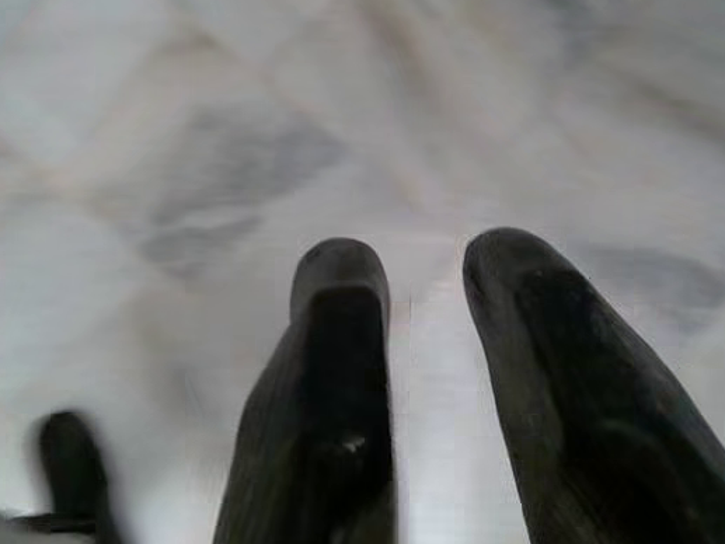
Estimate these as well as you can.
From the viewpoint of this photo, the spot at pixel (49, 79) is 27.9 inches away.
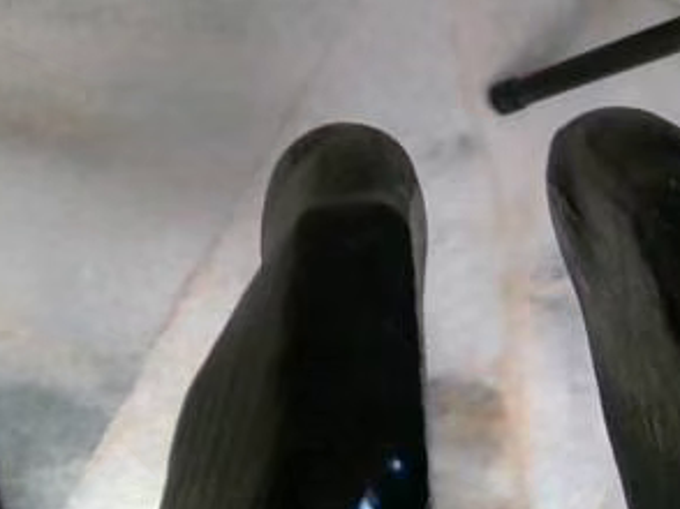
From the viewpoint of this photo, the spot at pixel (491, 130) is 26.6 inches away.
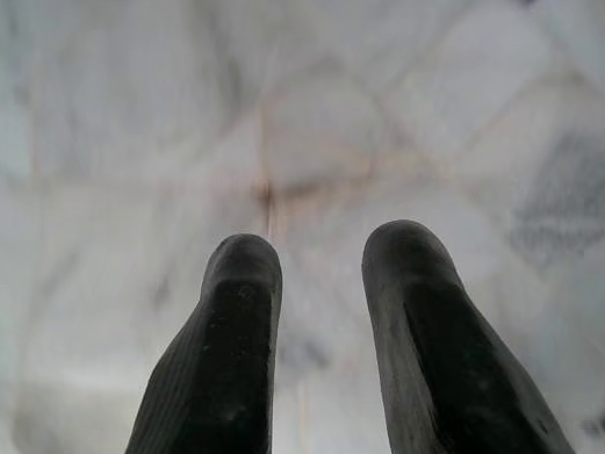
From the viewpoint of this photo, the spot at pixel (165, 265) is 27.8 inches away.
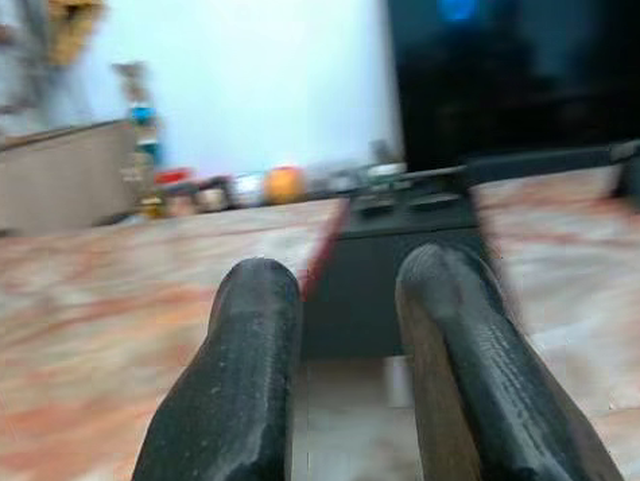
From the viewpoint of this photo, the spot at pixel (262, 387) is 2.6 inches away.
